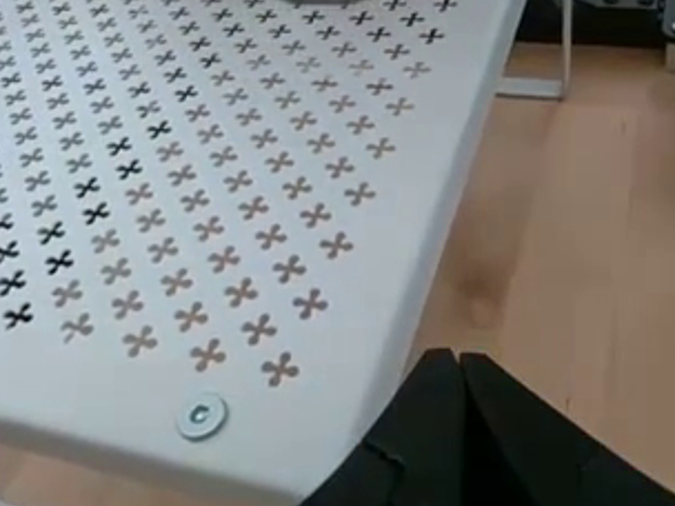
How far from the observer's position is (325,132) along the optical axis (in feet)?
0.60

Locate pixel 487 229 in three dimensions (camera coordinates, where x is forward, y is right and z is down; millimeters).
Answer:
(354, 75, -11)

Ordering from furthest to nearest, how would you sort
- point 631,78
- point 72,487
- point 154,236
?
point 631,78 → point 72,487 → point 154,236

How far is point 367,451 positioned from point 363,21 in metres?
0.17

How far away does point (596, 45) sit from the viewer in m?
0.43

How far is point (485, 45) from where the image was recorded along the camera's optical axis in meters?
0.19

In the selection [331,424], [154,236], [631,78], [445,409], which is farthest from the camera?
[631,78]

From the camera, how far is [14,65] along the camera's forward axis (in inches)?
9.23

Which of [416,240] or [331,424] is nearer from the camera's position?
[331,424]

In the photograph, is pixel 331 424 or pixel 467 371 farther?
pixel 331 424

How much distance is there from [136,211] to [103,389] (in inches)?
1.95

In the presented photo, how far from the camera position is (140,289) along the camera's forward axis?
158mm

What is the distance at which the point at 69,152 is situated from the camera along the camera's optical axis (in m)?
0.20

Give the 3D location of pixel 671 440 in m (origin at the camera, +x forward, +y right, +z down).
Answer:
(0.264, 0.128, 0.072)

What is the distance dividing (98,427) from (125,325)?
2.3 cm

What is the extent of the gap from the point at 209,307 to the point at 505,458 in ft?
0.29

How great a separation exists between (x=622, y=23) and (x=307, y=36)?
278mm

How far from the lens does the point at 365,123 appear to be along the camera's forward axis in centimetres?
18.1

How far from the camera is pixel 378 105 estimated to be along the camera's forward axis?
18.5 centimetres

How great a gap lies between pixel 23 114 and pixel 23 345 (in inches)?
3.47

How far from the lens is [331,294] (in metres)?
0.15

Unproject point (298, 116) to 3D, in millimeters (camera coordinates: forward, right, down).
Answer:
(189, -10, -35)
